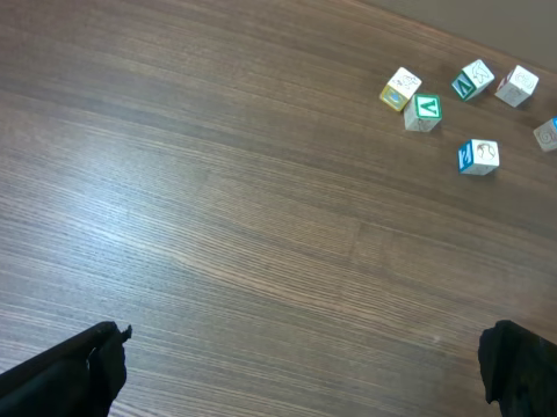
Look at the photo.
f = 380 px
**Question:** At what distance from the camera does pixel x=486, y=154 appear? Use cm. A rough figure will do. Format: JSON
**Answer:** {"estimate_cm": 39}

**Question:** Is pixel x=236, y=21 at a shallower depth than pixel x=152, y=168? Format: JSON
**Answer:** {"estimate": false}

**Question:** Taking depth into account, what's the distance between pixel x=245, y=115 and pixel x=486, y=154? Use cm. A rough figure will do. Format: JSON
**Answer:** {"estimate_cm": 27}

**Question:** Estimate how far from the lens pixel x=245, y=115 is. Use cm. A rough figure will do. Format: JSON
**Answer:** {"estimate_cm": 42}

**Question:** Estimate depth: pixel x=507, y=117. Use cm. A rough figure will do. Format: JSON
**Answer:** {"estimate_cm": 45}

